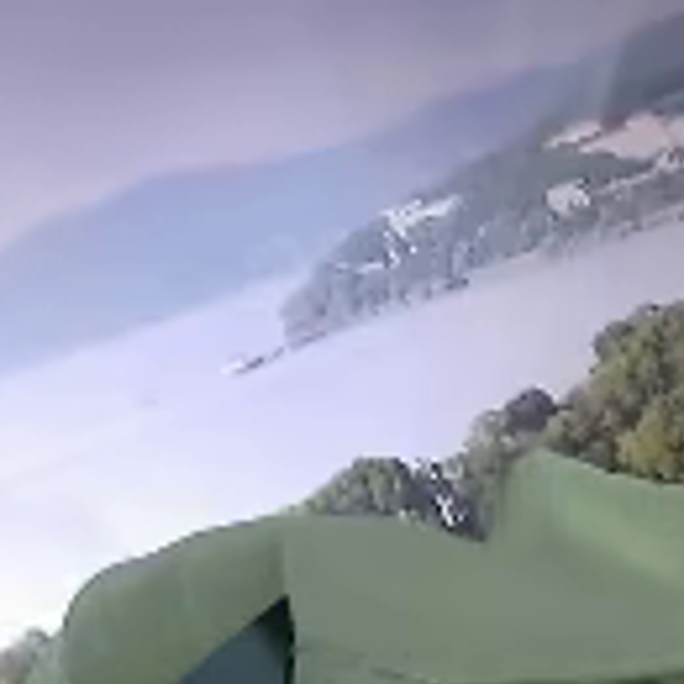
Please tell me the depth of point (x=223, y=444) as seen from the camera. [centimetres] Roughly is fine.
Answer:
That's 29 centimetres.
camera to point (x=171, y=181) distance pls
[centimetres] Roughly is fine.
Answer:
That's 32 centimetres.
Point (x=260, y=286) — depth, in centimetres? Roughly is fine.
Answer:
I'd estimate 32 centimetres.
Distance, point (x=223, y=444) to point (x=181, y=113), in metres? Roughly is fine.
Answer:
They're about 0.09 metres apart.
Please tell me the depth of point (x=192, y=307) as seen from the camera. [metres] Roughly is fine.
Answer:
0.31 metres, roughly.
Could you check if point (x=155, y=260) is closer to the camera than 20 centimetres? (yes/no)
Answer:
no
